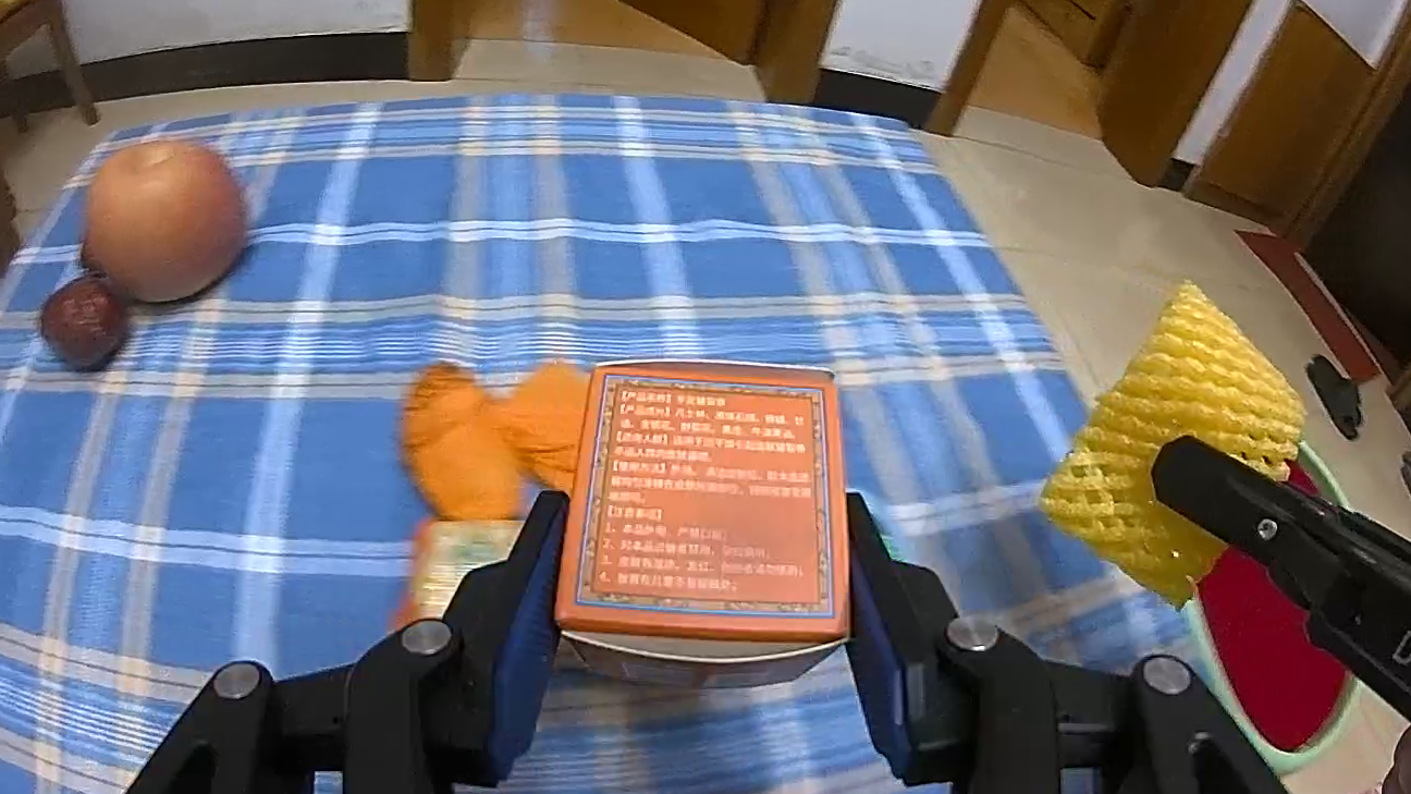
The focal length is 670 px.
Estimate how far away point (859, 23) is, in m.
1.463
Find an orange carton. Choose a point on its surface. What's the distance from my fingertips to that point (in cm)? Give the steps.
Where the fingertips would meet: at (707, 512), depth ≈ 13.1 cm
Orange carton: at (710, 500), depth ≈ 10.2 cm
Forward = object depth - fingertip depth = 10.2 - 13.1 = -2.9 cm
Right of the fingertips ≈ 0.0 cm
Down from the fingertips ≈ -1.0 cm
Distance = √(forward² + right² + down²) = √((-2.9)² + 0.0² + (-1.0)²) = 3.1 cm
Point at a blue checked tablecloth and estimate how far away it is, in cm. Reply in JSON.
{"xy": [498, 226], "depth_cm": 28.7}
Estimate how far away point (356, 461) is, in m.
0.199
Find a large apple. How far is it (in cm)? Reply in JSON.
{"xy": [164, 219], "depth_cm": 19.2}
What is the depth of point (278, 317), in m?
0.230
